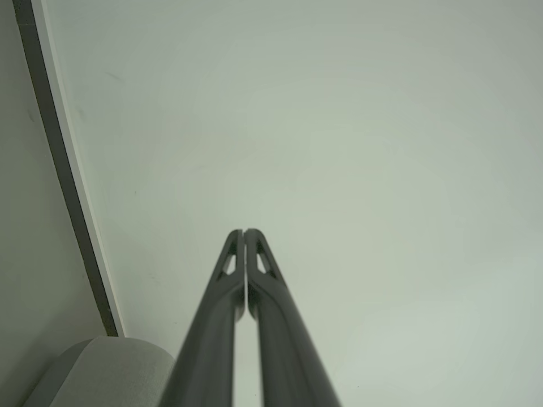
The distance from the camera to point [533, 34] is 0.617 m.
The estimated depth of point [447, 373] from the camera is 1.043 m.
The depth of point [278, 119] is 0.648 m.
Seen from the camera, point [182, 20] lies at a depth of 0.551 m.
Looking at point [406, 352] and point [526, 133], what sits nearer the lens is point [526, 133].
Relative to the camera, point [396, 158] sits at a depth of 0.708 m.
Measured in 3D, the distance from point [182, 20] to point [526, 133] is 0.823 m.
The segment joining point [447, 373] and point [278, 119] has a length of 1.117 m.
